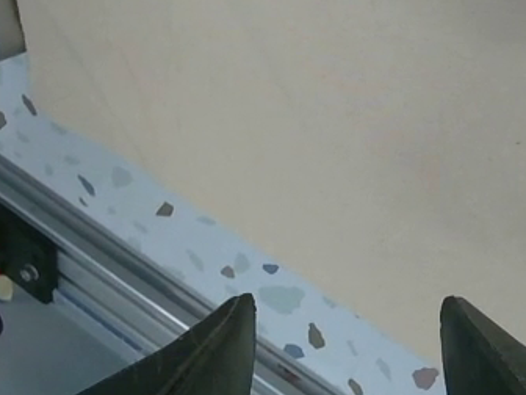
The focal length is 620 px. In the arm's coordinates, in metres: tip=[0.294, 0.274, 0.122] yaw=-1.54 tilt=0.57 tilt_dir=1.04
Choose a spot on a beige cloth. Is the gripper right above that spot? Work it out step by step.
Beige cloth: pixel (525, 77)
Spot straight below the gripper: (487, 135)
Gap right in the image ~ 0.011 m
Gap up in the image ~ 0.025 m
Image right, in the arm's axes = (cos(yaw), sin(yaw)) = (cos(-1.54), sin(-1.54)) = (0.031, -1.000)
Image up, in the arm's axes = (-sin(yaw), cos(yaw)) = (1.000, 0.031)
Move = gap right * image right + gap up * image up = 0.011 * (0.031, -1.000) + 0.025 * (1.000, 0.031) = (0.025, -0.010) m
Goal = tip + move = (0.294, 0.274) + (0.025, -0.010) = (0.319, 0.264) m
Length of the move = sqrt(0.025**2 + (-0.010)**2) = 0.027 m
Lined up (within 0.02 m)? 0.027 >= 0.02, so no
